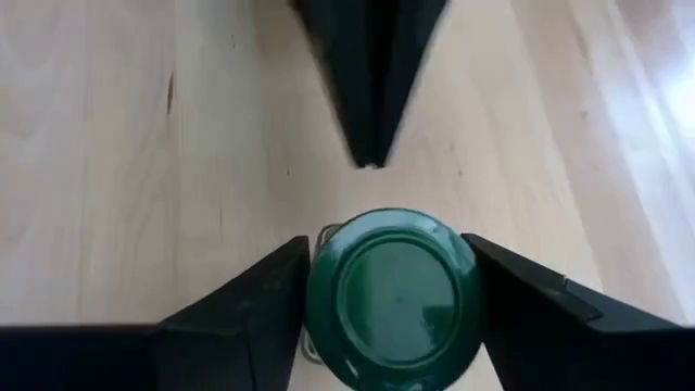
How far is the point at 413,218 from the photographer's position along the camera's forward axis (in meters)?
0.09

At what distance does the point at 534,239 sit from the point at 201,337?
209 millimetres

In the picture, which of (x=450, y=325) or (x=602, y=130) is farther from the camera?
(x=602, y=130)

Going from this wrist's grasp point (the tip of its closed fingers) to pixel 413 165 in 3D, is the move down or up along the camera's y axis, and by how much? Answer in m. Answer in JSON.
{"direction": "up", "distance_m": 0.037}

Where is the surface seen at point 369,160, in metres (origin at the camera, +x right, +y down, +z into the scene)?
(0.008, -0.011, 0.105)

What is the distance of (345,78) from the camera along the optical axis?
0.302 feet

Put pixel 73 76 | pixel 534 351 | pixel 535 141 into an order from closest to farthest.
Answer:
1. pixel 534 351
2. pixel 73 76
3. pixel 535 141

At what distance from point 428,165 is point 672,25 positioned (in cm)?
24.3

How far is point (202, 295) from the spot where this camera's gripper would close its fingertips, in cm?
10.6

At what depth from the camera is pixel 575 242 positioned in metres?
0.21

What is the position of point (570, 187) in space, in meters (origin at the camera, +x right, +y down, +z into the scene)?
(0.143, -0.006, 0.220)

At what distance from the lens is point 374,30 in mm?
89

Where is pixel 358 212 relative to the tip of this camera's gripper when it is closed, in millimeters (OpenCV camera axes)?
(-2, -10, 86)

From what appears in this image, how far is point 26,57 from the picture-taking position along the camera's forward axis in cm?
18.9

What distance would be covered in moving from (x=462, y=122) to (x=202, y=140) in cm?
15.5

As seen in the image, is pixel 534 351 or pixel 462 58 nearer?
pixel 534 351

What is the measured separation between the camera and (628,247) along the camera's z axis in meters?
0.21

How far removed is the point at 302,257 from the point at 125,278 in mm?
122

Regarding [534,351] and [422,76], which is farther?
[422,76]

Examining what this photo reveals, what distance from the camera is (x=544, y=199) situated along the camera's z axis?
0.705 ft

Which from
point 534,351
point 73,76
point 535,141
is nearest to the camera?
point 534,351

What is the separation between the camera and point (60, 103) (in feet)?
0.61

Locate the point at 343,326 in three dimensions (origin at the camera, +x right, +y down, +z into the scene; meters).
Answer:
(0.000, 0.028, 0.075)

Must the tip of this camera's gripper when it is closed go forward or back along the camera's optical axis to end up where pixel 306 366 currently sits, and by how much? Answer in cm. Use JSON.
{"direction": "forward", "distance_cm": 6.2}

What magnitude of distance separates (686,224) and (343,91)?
0.863ft

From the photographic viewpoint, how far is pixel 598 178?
225 millimetres

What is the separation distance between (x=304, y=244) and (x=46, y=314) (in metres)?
0.14
